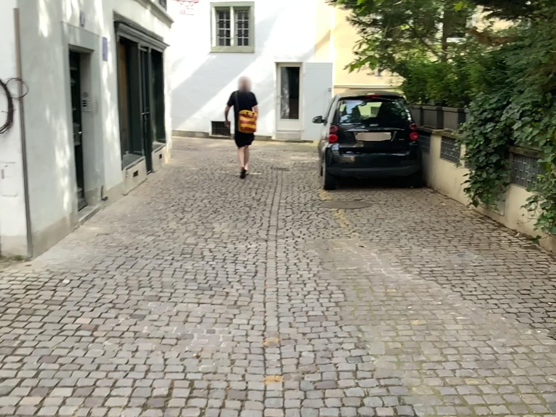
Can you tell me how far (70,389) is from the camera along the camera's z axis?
331 centimetres

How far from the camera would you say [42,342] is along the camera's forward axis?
3.90 m

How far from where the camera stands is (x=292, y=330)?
166 inches

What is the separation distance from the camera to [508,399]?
3223 mm

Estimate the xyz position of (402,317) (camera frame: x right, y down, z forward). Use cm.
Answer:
(83, 73, 443)

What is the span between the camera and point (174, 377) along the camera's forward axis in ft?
11.5

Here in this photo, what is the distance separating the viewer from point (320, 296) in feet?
16.2

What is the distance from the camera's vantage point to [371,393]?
3.32 m

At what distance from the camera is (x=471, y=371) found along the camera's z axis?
11.7 feet

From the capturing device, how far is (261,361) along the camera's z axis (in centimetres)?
372
